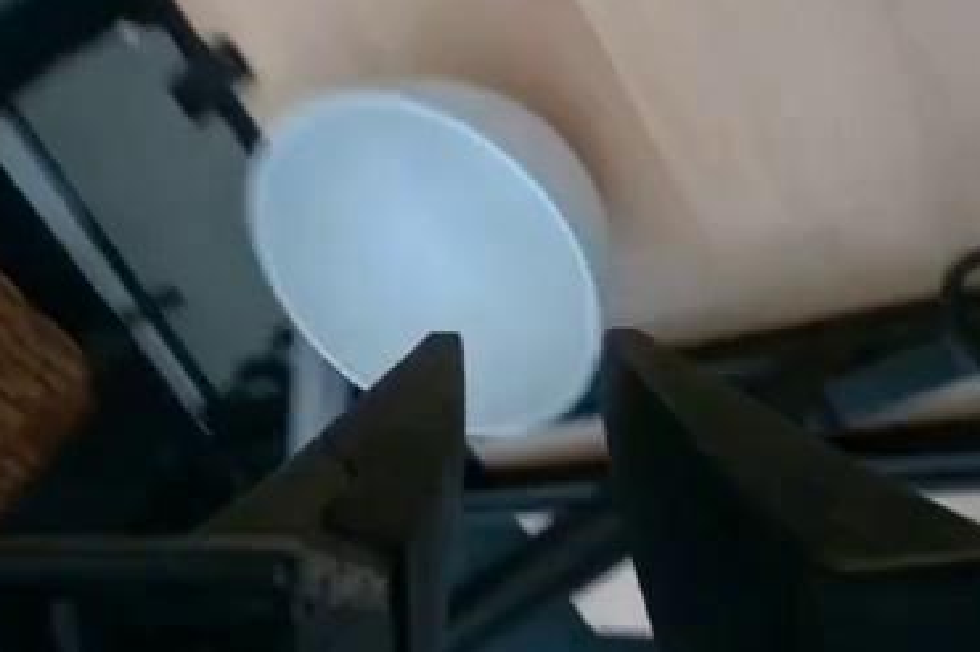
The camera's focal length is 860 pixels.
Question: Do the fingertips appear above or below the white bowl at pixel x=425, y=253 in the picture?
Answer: below

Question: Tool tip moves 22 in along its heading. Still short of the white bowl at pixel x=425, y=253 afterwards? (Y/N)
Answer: N

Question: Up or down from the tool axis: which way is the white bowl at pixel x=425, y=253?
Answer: down

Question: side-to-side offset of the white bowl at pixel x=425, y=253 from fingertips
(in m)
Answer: 0.023 m left

